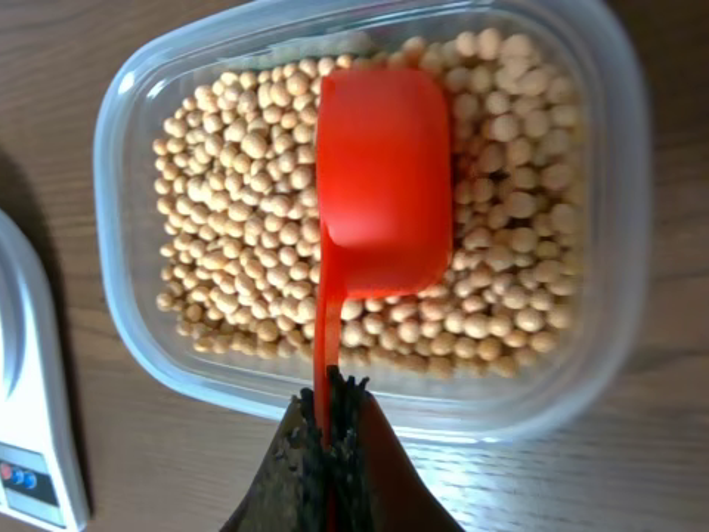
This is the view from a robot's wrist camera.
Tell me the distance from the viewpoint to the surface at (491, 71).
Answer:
Around 12.6 centimetres.
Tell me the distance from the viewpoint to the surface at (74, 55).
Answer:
Around 25.6 centimetres.
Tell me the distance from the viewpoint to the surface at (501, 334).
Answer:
Around 13.3 centimetres.
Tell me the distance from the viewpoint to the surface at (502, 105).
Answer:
Around 12.5 centimetres.
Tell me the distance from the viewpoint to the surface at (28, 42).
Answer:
Around 27.0 centimetres.
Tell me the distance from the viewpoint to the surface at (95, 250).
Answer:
Around 26.9 centimetres.
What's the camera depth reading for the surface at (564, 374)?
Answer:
Around 12.3 centimetres.
